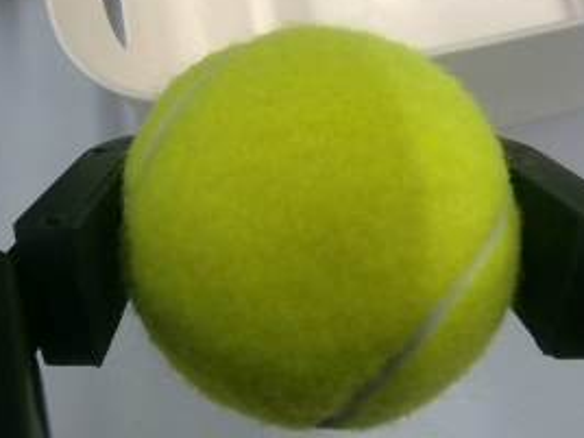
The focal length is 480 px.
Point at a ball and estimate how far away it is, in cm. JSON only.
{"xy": [319, 227], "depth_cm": 6.5}
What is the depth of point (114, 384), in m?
0.251
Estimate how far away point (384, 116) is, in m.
0.070
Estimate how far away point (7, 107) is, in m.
0.292
